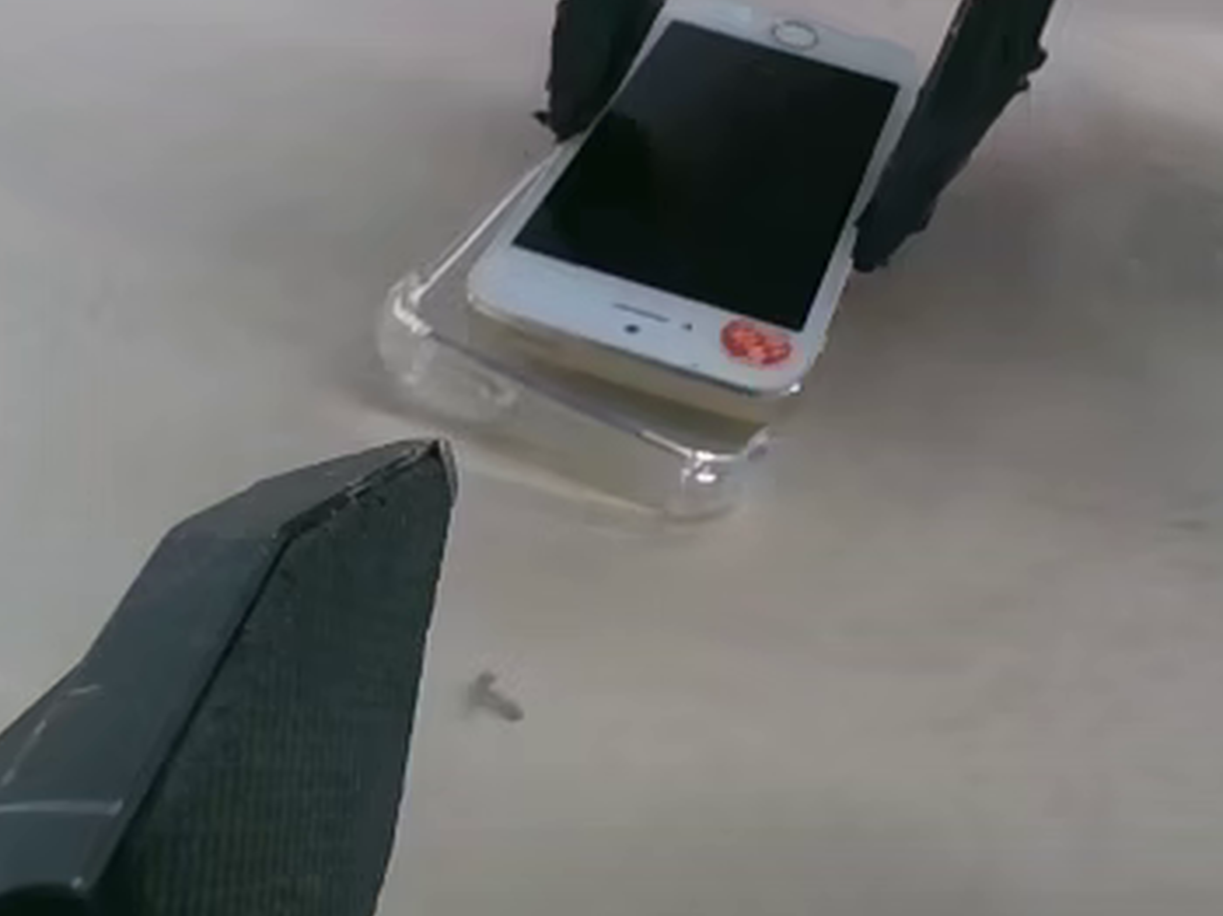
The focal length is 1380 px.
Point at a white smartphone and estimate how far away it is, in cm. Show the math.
Position in the image: (676, 249)
Opposite edges: (569, 144), (851, 248)
Span in pixels = sqrt((851 - 569)**2 + (248 - 144)**2) = 301 px
Physical span ~ 5.4 cm
Distance from the camera = focal length * physical span / span in pixels = 1380 * 5.4 / 301 = 24.8 cm
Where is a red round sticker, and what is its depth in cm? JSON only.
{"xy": [760, 347], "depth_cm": 21.6}
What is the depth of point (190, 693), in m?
0.06
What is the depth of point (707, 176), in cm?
24.5
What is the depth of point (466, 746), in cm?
16.7
